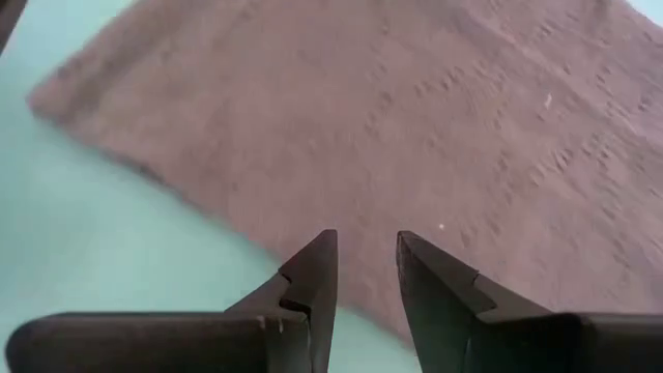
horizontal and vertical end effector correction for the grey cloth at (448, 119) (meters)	right 0.052; up 0.027
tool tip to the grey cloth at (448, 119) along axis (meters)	0.087
